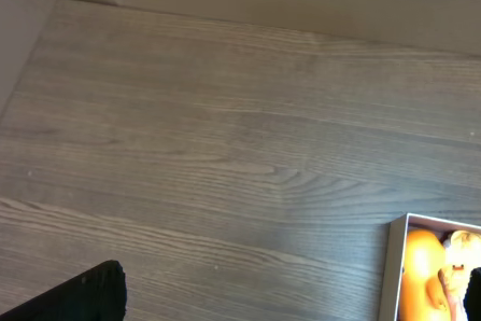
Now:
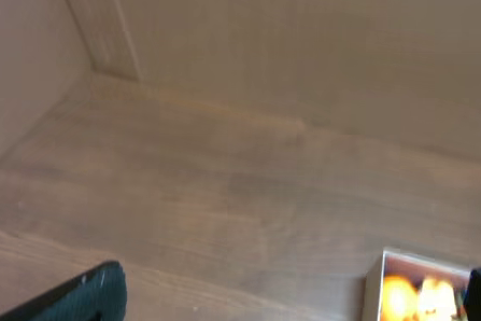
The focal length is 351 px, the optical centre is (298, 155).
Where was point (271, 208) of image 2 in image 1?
[284, 152]
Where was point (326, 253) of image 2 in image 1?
[347, 199]
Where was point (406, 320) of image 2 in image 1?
[430, 282]
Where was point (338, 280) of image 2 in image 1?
[360, 228]
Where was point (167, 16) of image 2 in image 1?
out of view
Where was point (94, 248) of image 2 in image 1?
[109, 213]
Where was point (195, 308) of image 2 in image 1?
[216, 267]
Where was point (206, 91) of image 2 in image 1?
[194, 8]
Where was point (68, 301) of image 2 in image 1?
on the gripper
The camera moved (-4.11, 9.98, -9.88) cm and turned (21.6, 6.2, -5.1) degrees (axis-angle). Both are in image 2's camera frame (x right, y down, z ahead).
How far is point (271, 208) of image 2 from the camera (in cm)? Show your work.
Match in image 1: (284, 152)
Lens distortion: small
Corrected for the turn = (284, 152) rotated by (-21.6, -6.2, 5.1) degrees = (237, 288)
Shift in y = 288 − 208 = 80 px
Pixels from centre = 288 − 155 = 133 px
Depth = (focal length × move down − pixels from centre × move ahead) ÷ shift = (351 × 9.98 − 133 × (-9.88)) ÷ 80 = (3502.98 − (-1314.04)) ÷ 80 = 4817.02 ÷ 80 = 60.2 cm
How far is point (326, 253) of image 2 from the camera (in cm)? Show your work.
Match in image 1: (347, 199)
Lens distortion: small
Corrected for the turn = (347, 199) rotated by (-21.6, -6.2, 5.1) degrees = (301, 350)
Shift in y = 350 − 253 = 97 px
Pixels from centre = 350 − 155 = 195 px
Depth = (focal length × move down − pixels from centre × move ahead) ÷ shift = (351 × 9.98 − 195 × (-9.88)) ÷ 97 = (3502.98 − (-1926.6)) ÷ 97 = 5429.58 ÷ 97 = 56.0 cm
